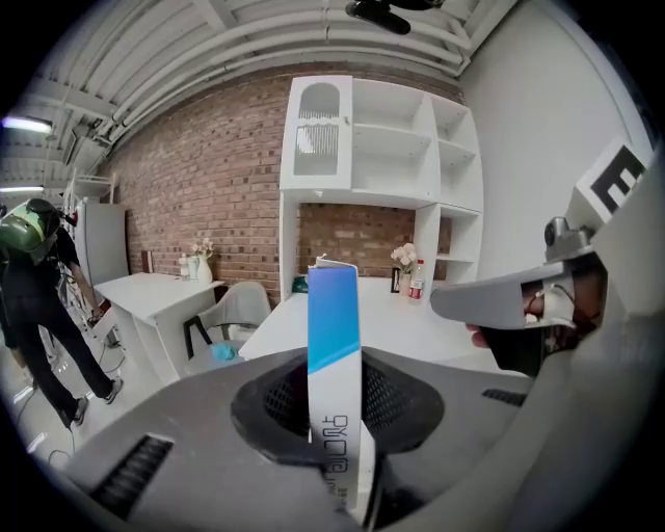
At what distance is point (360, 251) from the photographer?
987 millimetres

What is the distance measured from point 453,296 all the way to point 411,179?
38.78 inches

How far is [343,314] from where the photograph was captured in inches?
2.50

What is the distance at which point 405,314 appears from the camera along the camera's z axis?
642 mm

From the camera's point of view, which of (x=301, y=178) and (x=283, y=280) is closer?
(x=301, y=178)

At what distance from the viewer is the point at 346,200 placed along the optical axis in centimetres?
78.0

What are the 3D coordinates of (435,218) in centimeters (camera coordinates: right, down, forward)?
(47.6, -23.2, 64.3)

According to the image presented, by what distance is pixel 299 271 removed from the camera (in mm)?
1015

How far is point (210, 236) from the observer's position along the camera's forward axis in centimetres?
97.8

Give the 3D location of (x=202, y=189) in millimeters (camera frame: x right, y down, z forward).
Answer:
(-1000, -595, 905)

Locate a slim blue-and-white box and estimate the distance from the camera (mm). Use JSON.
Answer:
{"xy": [336, 342], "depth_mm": 62}

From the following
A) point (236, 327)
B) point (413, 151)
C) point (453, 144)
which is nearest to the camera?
point (453, 144)

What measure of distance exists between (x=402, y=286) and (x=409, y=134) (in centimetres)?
80.7

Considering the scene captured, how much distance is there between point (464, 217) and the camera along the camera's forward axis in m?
0.732

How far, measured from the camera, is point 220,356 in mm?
640

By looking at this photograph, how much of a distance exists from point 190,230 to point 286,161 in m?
1.017

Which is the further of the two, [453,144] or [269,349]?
[453,144]

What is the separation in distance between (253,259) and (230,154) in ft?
2.612
